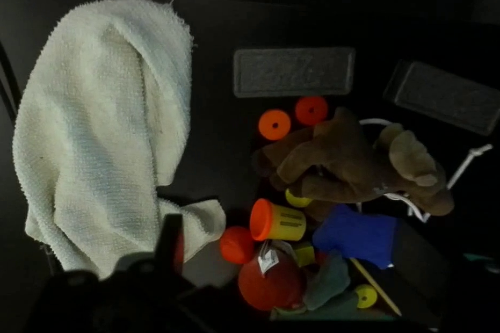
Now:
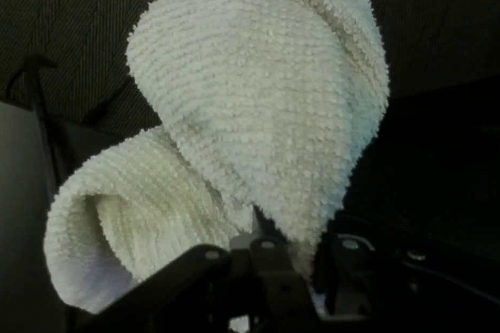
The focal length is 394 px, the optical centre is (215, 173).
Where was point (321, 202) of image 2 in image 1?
moved
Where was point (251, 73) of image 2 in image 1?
out of view
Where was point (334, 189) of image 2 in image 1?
moved
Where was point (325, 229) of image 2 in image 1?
on the gripper
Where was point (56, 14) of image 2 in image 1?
out of view
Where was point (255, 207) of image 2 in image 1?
moved
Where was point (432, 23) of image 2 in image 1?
out of view
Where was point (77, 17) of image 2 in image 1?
out of view
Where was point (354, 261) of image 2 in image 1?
on the gripper
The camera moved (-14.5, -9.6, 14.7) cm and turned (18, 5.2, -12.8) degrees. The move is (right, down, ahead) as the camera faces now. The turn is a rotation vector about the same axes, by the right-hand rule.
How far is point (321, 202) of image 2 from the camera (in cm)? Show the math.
In image 1: it moved, so can't triangulate
Depth: about 14.0 cm
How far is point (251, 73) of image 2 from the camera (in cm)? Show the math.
In image 1: out of view, so can't triangulate
Depth: about 14.0 cm
